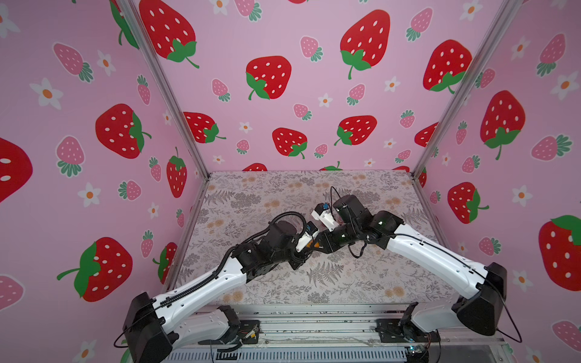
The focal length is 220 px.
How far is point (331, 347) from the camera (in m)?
0.731
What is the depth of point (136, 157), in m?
0.750
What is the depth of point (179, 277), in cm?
88.4
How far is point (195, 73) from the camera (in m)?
0.858
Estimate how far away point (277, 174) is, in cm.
123.8
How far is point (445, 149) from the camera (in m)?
1.072
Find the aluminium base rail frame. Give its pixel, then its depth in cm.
(346, 334), 75.5 cm
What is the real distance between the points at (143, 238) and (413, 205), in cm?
117.4
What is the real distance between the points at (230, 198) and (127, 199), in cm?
46.7
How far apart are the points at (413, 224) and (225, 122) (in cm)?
99.7
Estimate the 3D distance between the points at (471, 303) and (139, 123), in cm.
104.5
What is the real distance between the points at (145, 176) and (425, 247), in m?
0.929
